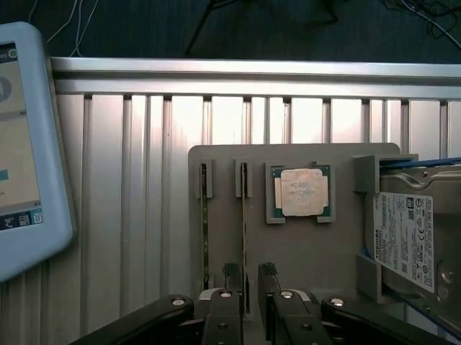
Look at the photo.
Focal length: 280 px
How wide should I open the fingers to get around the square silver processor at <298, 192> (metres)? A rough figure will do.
0.04 m.
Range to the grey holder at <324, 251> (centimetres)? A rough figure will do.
27 cm.
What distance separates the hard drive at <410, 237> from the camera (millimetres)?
199 mm.
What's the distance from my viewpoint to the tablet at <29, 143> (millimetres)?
249 mm.
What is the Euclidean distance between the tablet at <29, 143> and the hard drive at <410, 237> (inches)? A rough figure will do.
13 in.
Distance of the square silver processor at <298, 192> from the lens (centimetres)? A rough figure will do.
26 cm.
